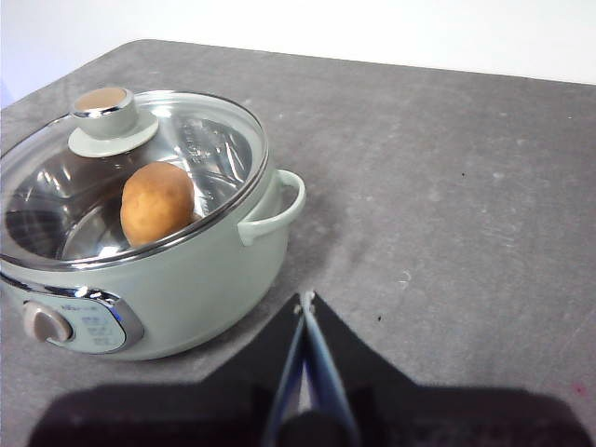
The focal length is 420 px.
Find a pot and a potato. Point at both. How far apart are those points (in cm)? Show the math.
Pot: pixel (91, 293), depth ≈ 28.4 cm
Potato: pixel (158, 195), depth ≈ 36.9 cm
Offset across the image ≈ 7.4 cm
Depth offset = 36.9 - 28.4 = 8.5 cm
Total distance = sqrt(offset across the image^2 + depth offset^2) = sqrt(7.4^2 + 8.5^2) = 11.3 cm
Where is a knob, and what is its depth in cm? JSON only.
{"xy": [44, 323], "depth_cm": 29.6}
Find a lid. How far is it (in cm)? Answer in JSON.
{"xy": [62, 176], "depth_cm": 40.6}
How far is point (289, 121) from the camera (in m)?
0.65
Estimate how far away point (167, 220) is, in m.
0.37
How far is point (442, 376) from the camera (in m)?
0.34
